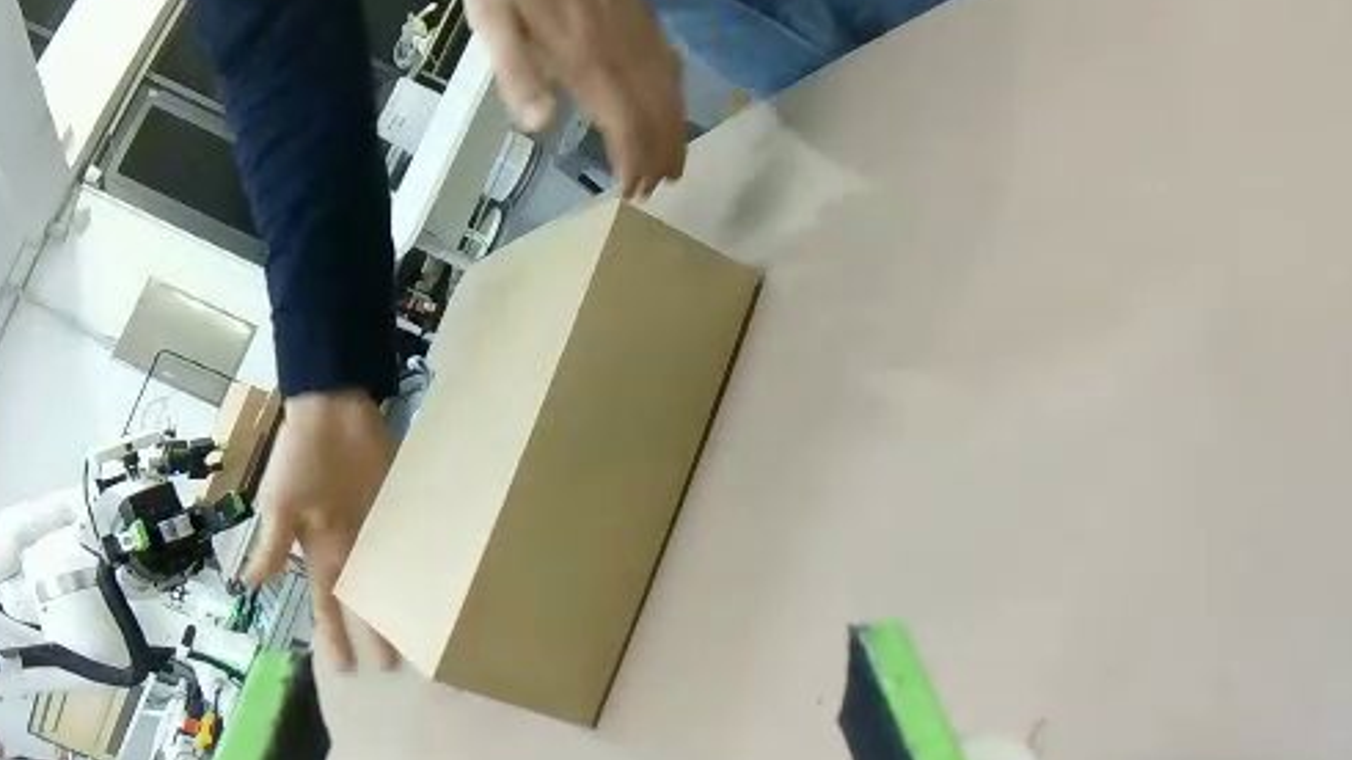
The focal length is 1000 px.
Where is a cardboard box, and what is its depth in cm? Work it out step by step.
Pixel: (519, 524)
Edge pixels: (456, 683), (638, 213)
Size in the image = sqrt((638 - 456)^2 + (683 - 213)^2) = 504 px
Real size ≈ 23.7 cm
Distance = focal length * real size / size in the image = 1000 * 23.7 / 504 = 47.0 cm
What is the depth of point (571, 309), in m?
0.479
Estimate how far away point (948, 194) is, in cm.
37.7
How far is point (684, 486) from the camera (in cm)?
47.5
